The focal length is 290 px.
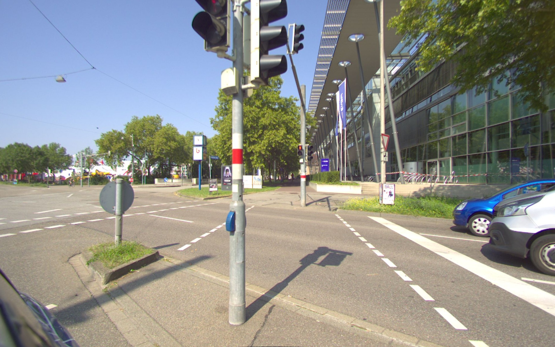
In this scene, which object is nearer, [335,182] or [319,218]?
[319,218]

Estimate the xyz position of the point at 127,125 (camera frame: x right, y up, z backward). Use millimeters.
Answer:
(-36679, 11531, -72846)

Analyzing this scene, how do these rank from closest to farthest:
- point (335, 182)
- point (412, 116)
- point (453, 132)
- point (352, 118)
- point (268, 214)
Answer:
point (268, 214) < point (335, 182) < point (453, 132) < point (412, 116) < point (352, 118)

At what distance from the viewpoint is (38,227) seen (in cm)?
854

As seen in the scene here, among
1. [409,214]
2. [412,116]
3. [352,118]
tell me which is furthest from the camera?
[352,118]

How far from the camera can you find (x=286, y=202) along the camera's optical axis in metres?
18.1

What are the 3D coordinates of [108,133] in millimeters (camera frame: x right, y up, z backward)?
(-38143, 8707, -66829)

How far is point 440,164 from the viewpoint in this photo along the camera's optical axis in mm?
30830

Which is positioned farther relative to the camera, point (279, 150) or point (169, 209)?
point (279, 150)

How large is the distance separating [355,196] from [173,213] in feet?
46.9

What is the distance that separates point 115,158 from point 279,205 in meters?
63.3

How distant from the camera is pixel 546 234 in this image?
176 inches

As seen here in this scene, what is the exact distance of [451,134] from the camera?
1113 inches

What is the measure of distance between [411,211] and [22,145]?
285 feet

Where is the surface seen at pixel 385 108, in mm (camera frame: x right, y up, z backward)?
(4940, 2770, -12736)

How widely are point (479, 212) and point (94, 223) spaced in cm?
1147

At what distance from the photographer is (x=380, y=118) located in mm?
12707

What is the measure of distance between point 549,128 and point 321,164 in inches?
918

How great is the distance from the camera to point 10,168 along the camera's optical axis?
6577 cm

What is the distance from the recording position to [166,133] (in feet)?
229

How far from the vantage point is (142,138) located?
2800 inches

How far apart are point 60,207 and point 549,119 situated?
4216cm

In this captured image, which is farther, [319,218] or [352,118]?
[352,118]
